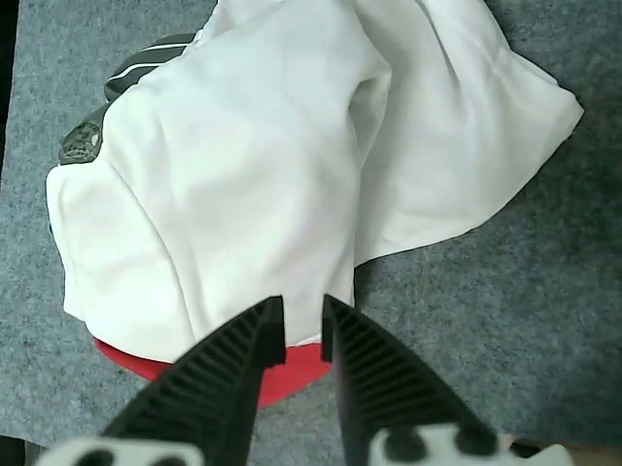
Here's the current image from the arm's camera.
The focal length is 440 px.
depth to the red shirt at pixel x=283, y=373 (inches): 11.2
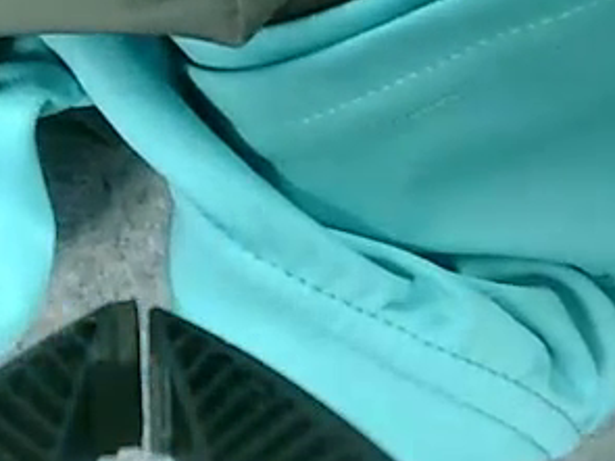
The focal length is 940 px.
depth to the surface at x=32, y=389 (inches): 4.3
